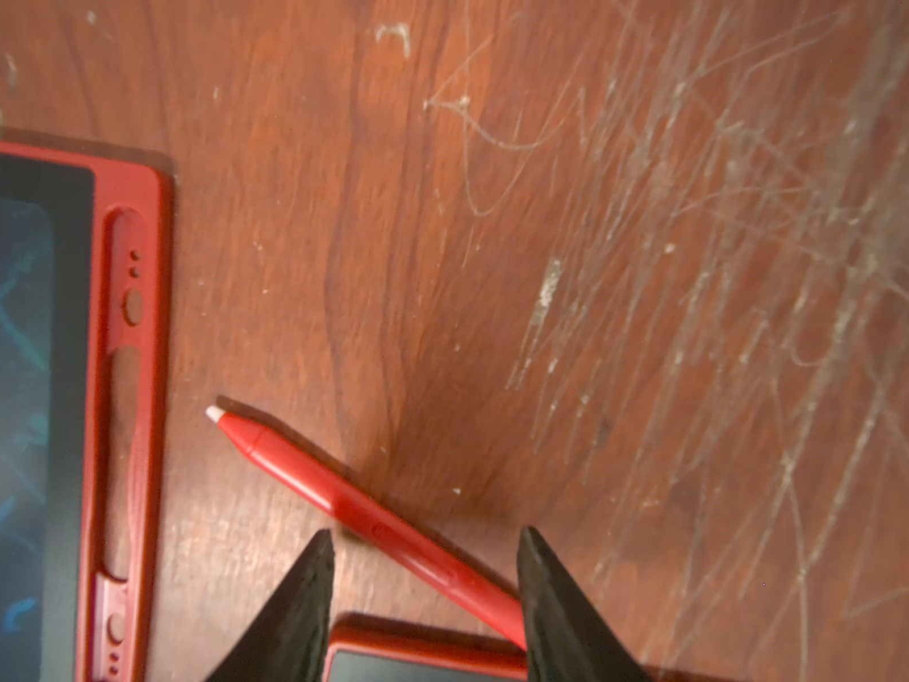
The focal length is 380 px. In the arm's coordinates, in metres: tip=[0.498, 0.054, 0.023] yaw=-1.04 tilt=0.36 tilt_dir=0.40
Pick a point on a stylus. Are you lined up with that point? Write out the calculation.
Stylus: pixel (350, 503)
Spot straight below the gripper: (433, 543)
Offset right in the image: about -0.021 m
Offset up in the image: about 0.011 m
Image right, in the arm's axes = (cos(yaw), sin(yaw)) = (cos(-1.04), sin(-1.04)) = (0.506, -0.862)
Image up, in the arm's axes = (-sin(yaw), cos(yaw)) = (0.862, 0.506)
Move = offset right * image right + offset up * image up = -0.021 * (0.506, -0.862) + 0.011 * (0.862, 0.506) = (-0.001, 0.024) m
New position = tip + move = (0.498, 0.054) + (-0.001, 0.024) = (0.497, 0.078) m
Length of the move = sqrt((-0.001)^2 + 0.024^2) = 0.024 m
Lined up (within 0.02 m)? 0.024 >= 0.02, so no
